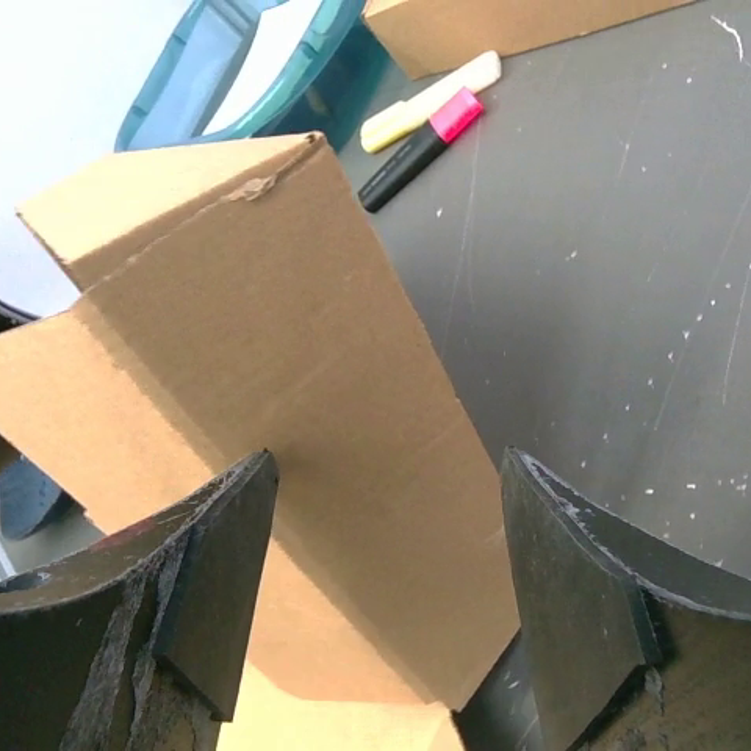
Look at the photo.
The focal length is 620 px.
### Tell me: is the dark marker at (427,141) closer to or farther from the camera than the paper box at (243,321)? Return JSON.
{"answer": "farther"}

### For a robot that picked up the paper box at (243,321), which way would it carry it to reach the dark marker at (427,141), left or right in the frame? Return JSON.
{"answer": "right"}

